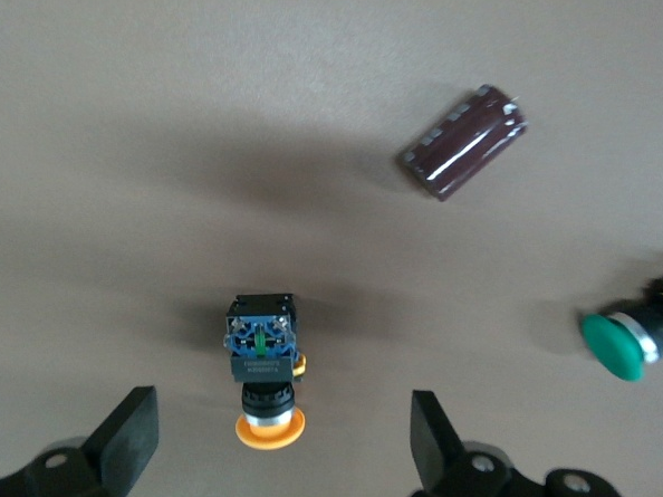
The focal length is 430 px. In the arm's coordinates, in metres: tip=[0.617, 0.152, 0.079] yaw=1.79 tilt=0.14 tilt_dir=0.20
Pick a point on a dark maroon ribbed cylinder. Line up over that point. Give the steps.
Dark maroon ribbed cylinder: at (460, 143)
Spot straight below the gripper: (294, 329)
Gap right in the picture ≈ 0.078 m
Gap up in the picture ≈ 0.092 m
Picture right, in the arm's axes = (cos(yaw), sin(yaw)) = (cos(1.79), sin(1.79)) = (-0.217, 0.976)
Picture up, in the arm's axes = (-sin(yaw), cos(yaw)) = (-0.976, -0.217)
Move = gap right · picture right + gap up · picture up = 0.078 · (-0.217, 0.976) + 0.092 · (-0.976, -0.217) = (-0.107, 0.056) m
New position = tip + move = (0.617, 0.152) + (-0.107, 0.056) = (0.510, 0.208) m
Length of the move = √((-0.107)² + 0.056²) = 0.121 m
Lined up before the move (within 0.02 m)? 0.121 ≥ 0.02, so no
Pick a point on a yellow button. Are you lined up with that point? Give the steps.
Yellow button: at (266, 374)
Spot straight below the gripper: (294, 329)
Gap right in the picture ≈ -0.015 m
Gap up in the picture ≈ -0.024 m
Picture right, in the arm's axes = (cos(yaw), sin(yaw)) = (cos(1.79), sin(1.79)) = (-0.217, 0.976)
Picture up, in the arm's axes = (-sin(yaw), cos(yaw)) = (-0.976, -0.217)
Move = gap right · picture right + gap up · picture up = -0.015 · (-0.217, 0.976) + (-0.024) · (-0.976, -0.217) = (0.027, -0.009) m
New position = tip + move = (0.617, 0.152) + (0.027, -0.009) = (0.644, 0.143) m
Length of the move = √(0.027² + (-0.009)²) = 0.028 m
Lined up (within 0.02 m)? 0.028 ≥ 0.02, so no
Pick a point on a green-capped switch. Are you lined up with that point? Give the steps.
Green-capped switch: at (624, 345)
Spot straight below the gripper: (294, 329)
Gap right in the picture ≈ 0.173 m
Gap up in the picture ≈ -0.012 m
Picture right, in the arm's axes = (cos(yaw), sin(yaw)) = (cos(1.79), sin(1.79)) = (-0.217, 0.976)
Picture up, in the arm's axes = (-sin(yaw), cos(yaw)) = (-0.976, -0.217)
Move = gap right · picture right + gap up · picture up = 0.173 · (-0.217, 0.976) + (-0.012) · (-0.976, -0.217) = (-0.026, 0.171) m
New position = tip + move = (0.617, 0.152) + (-0.026, 0.171) = (0.591, 0.323) m
Length of the move = √((-0.026)² + 0.171²) = 0.173 m
Lined up (within 0.02 m)? 0.173 ≥ 0.02, so no
